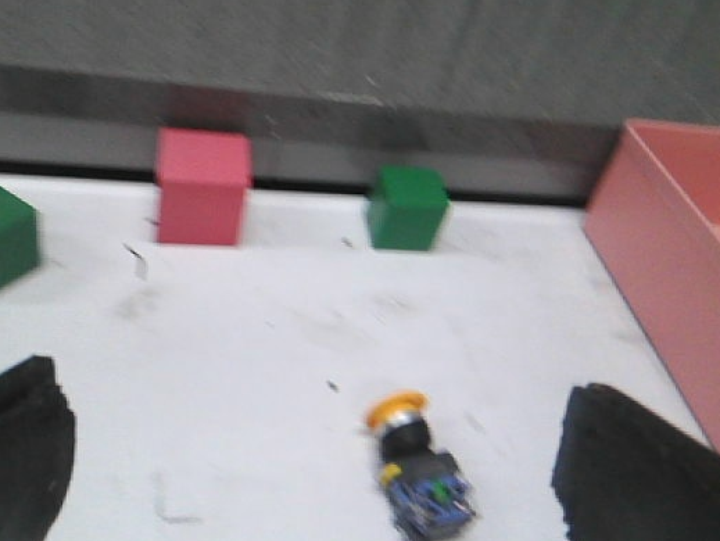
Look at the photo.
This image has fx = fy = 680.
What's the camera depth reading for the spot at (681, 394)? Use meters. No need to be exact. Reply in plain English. Approximately 0.48 metres.
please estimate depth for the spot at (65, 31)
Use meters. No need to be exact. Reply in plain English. Roughly 0.48 metres.
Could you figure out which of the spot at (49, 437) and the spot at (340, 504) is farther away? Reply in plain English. I think the spot at (340, 504).
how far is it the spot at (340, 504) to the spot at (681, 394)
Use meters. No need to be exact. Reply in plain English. Looks like 0.26 metres.
